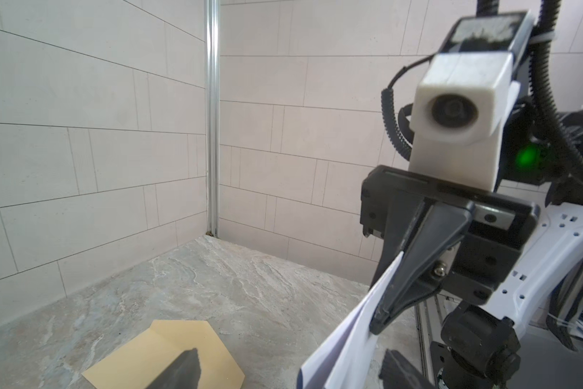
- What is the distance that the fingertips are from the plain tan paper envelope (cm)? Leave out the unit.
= 42.4
